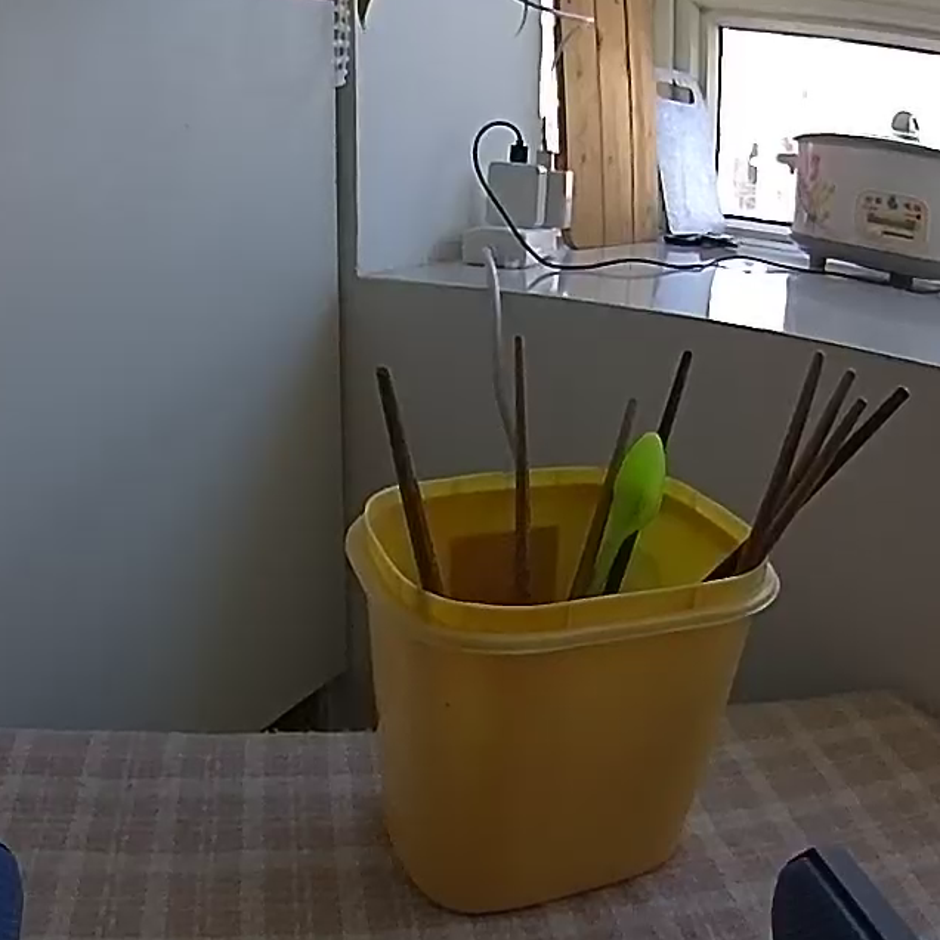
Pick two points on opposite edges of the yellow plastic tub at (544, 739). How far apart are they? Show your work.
Real size ~ 12.2 cm
Edge pixels: (377, 708), (740, 655)
Size in pixels = sqrt((740 - 377)**2 + (708 - 655)**2) = 367 px
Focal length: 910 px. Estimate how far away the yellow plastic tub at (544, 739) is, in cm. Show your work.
Depth = focal length * real size / size in pixels = 910 * 12.2 / 367 = 30.3 cm
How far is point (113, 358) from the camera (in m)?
0.449
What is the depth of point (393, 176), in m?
0.585
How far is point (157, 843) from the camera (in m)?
0.346
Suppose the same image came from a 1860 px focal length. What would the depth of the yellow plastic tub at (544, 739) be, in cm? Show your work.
Depth = focal length * real size / size in pixels = 1860 * 12.2 / 367 = 61.8 cm
